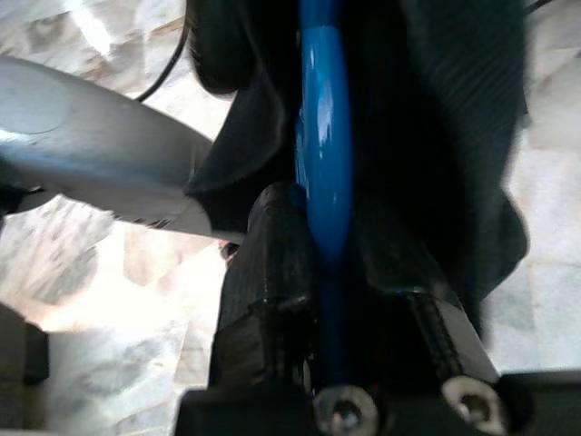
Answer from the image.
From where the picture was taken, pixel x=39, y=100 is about 0.218 meters away.
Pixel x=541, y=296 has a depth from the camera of 0.723 meters.
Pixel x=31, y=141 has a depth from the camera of 0.212 meters.
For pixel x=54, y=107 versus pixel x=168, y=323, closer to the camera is pixel x=54, y=107.
